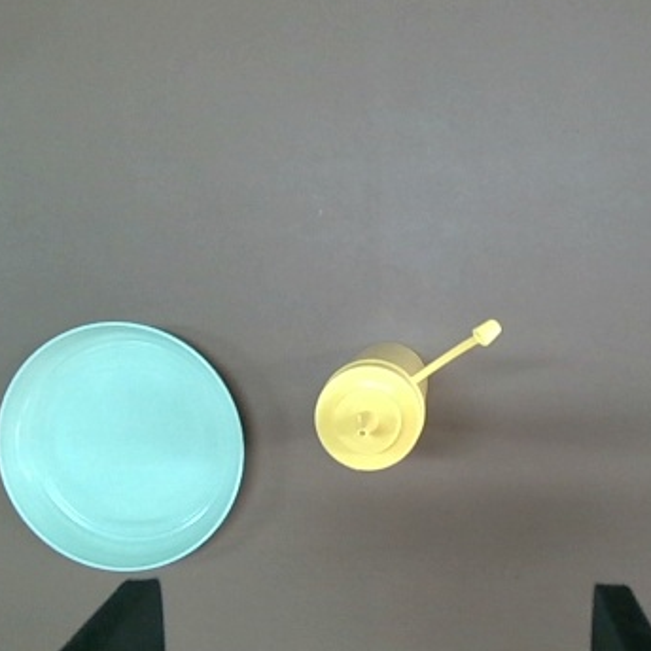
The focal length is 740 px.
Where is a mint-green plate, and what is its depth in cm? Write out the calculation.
Position in the image: (118, 422)
Edges: (120, 322), (120, 570)
Size in the image = 570 - 322 = 248 px
True size ~ 19.7 cm
Depth = focal length * true size / size in the image = 740 * 19.7 / 248 = 58.8 cm
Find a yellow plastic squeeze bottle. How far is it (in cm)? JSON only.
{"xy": [371, 409], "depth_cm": 41.1}
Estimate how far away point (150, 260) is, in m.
0.59
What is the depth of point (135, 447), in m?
0.59
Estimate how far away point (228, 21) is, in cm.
56.9
